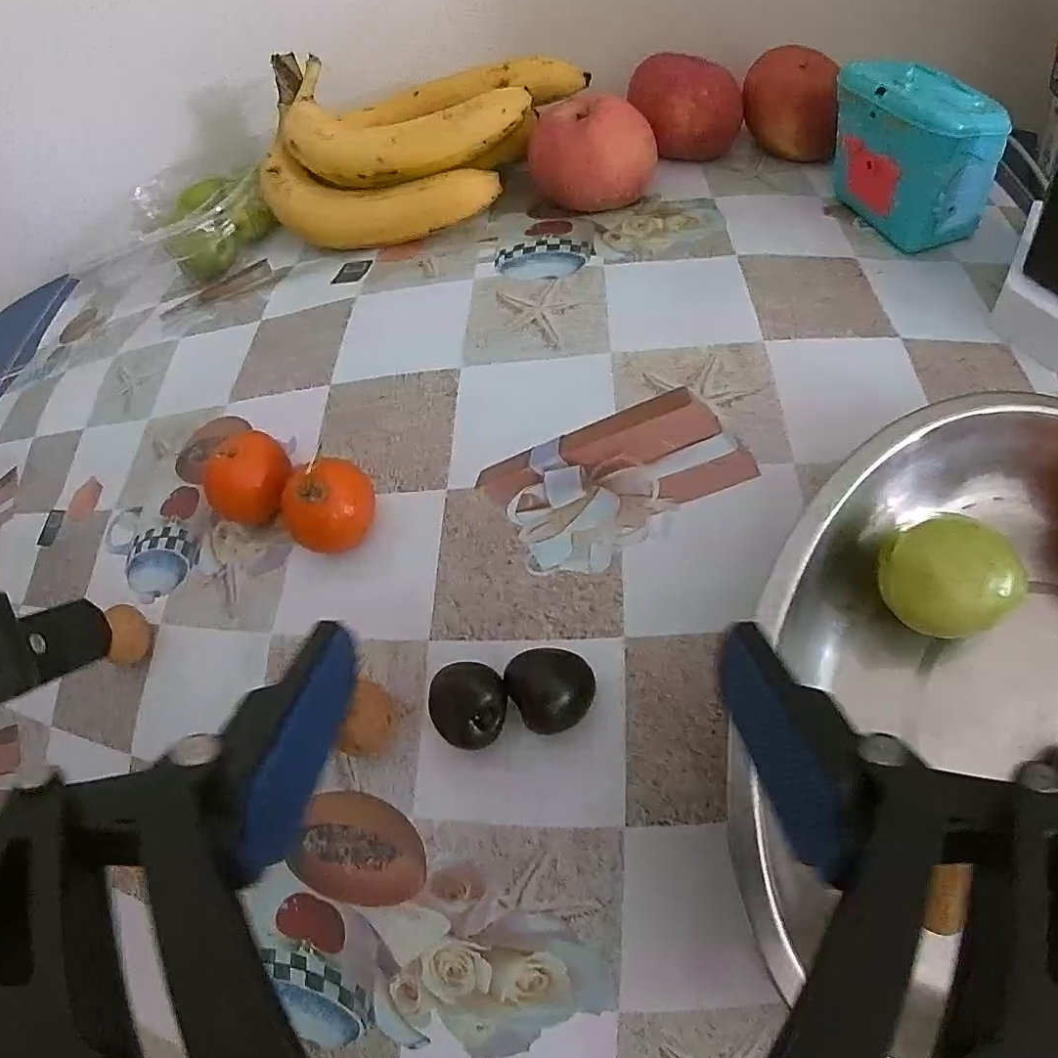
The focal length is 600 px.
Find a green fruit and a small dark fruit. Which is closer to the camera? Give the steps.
Green fruit: pixel (950, 576), depth ≈ 14.2 cm
Small dark fruit: pixel (548, 682), depth ≈ 16.5 cm
Depths: 14.2 < 16.5
Closer to the camera: green fruit
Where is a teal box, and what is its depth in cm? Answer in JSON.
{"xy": [917, 156], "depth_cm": 21.2}
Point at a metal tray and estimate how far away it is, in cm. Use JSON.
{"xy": [961, 704], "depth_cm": 14.8}
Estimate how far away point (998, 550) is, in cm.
14.1
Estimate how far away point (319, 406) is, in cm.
27.3
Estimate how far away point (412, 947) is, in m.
0.142
